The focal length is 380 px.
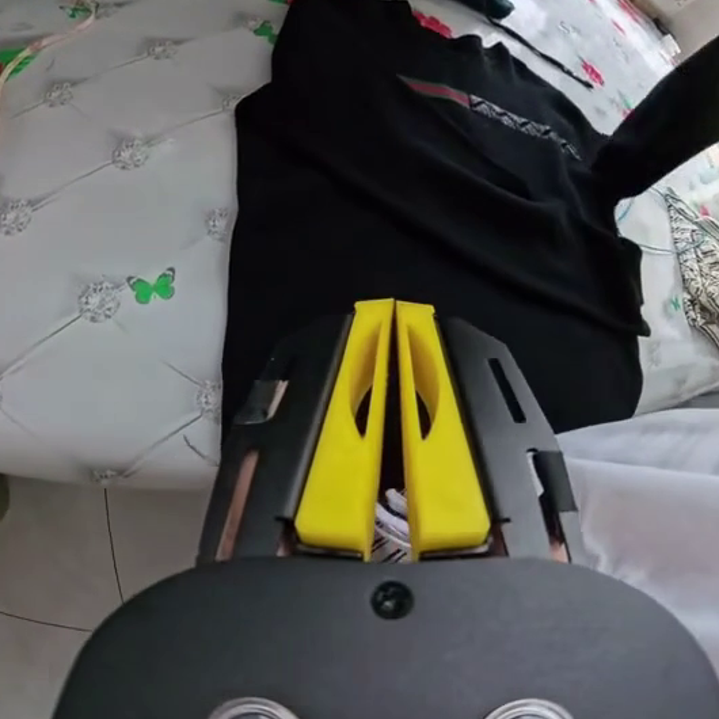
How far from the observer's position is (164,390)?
26.3cm

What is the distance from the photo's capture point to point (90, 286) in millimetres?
253

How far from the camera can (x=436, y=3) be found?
17.76 inches

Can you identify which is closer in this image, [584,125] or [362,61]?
[362,61]

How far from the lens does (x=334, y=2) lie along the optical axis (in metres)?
0.354

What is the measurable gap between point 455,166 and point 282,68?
21.4 cm

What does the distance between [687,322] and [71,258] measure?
0.870 metres

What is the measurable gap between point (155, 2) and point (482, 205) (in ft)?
1.549

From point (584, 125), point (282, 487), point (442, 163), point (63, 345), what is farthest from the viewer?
point (584, 125)

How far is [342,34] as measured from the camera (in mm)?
349

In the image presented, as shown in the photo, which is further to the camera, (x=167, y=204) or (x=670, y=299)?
(x=670, y=299)

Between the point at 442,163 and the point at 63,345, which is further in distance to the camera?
the point at 442,163

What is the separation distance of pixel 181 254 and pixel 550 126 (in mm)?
537

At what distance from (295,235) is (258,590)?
292mm

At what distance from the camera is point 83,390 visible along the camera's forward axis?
24.1 cm

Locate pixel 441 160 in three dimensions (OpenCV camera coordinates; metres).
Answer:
(0.082, -0.203, 0.349)

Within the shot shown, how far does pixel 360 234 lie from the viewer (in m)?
0.327

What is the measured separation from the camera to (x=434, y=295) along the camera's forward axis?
338 millimetres

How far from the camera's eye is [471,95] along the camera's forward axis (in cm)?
41.1

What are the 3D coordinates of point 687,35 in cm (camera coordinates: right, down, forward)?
(179.1, -172.8, 106.5)

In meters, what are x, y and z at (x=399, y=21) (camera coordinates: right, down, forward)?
(0.045, -0.470, 0.396)

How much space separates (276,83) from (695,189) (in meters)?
1.098

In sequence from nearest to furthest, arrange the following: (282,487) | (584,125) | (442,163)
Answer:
(282,487) < (442,163) < (584,125)
